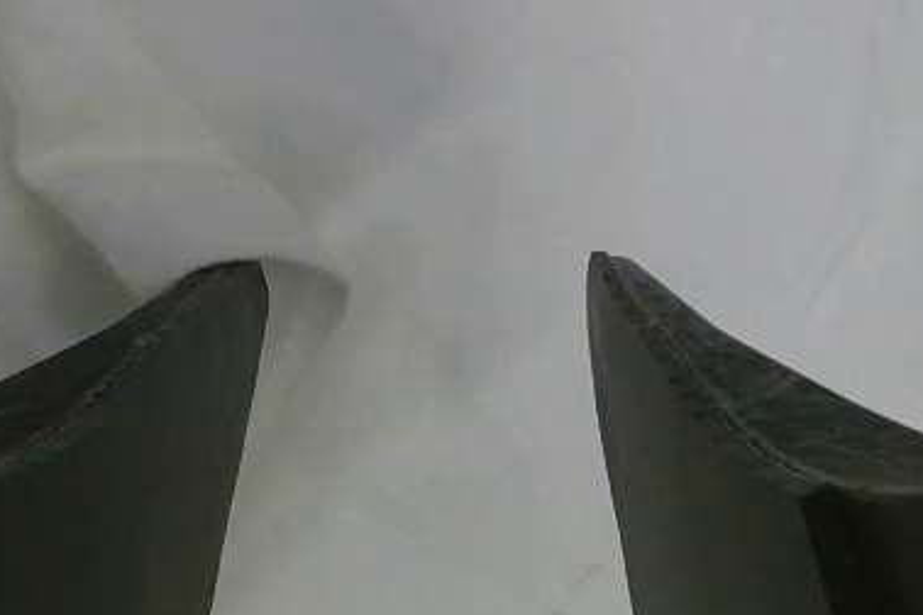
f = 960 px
- How far should the hand move laterally to line up with the fabric ridge near (189, 179)? Tell me briefly.
- Maybe 4.1 centimeters to the left.
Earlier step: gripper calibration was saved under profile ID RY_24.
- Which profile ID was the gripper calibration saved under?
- RY_24
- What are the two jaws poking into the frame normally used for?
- They're used to grip and pick up objects.
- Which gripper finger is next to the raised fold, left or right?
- The left one.
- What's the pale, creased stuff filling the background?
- It's a white cloth with some folds in it.
